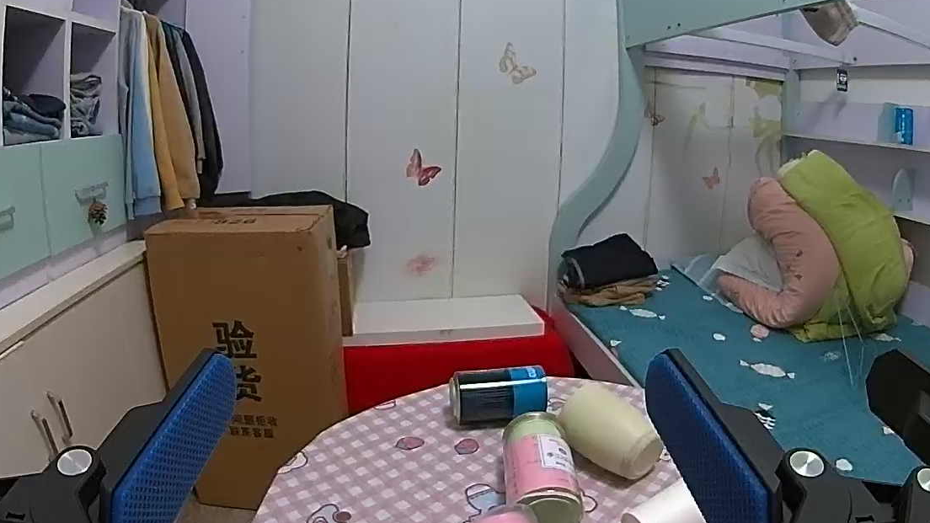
The longest measurement of the dark can @ column 493, row 396 is around 11 cm.
In this image, the depth of the dark can @ column 493, row 396 is roughly 57 cm.
